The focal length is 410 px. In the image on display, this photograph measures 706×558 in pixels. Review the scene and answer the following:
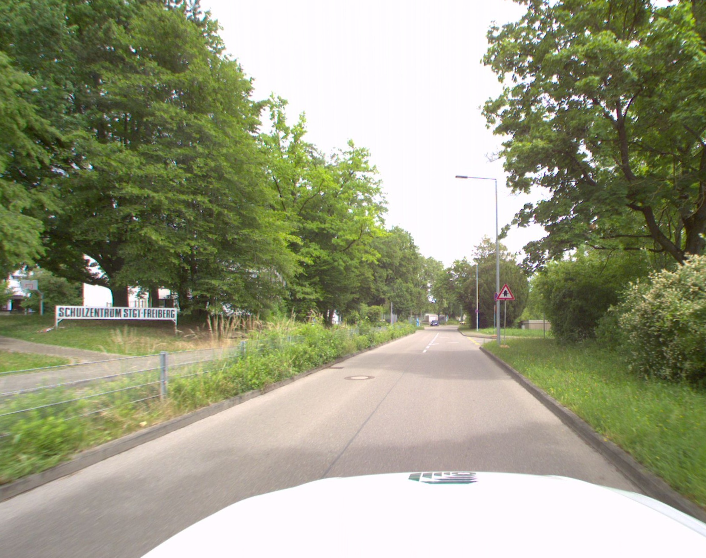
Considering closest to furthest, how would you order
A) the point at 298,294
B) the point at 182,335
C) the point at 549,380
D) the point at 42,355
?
the point at 549,380, the point at 42,355, the point at 182,335, the point at 298,294

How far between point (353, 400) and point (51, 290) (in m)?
56.8

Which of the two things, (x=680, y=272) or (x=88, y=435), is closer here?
(x=88, y=435)

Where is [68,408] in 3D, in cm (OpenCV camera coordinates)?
(-318, 150, 544)

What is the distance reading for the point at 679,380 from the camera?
20.4 feet

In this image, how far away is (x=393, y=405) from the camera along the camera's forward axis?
7.07 m

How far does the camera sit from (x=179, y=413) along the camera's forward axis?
6.69 m

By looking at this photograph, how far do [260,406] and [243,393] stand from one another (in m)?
0.65

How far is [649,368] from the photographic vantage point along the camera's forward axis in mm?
7601

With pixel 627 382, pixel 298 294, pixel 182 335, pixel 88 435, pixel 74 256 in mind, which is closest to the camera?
pixel 88 435

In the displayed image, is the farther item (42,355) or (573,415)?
(42,355)

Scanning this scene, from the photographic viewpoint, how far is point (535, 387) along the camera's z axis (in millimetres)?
7578

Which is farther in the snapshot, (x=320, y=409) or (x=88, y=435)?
(x=320, y=409)

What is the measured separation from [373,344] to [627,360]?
502 inches

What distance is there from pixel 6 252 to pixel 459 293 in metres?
51.0

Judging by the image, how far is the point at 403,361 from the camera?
14.5m

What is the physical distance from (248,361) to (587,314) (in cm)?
1330

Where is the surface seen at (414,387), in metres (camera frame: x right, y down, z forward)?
(1.35, 2.31, 8.68)

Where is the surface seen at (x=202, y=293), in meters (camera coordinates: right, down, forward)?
(-6.33, 0.67, 19.90)

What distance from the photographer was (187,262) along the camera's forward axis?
75.1 ft

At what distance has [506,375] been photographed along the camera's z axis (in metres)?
10.2

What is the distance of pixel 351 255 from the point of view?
38477 mm

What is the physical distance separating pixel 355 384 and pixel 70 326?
14529 mm
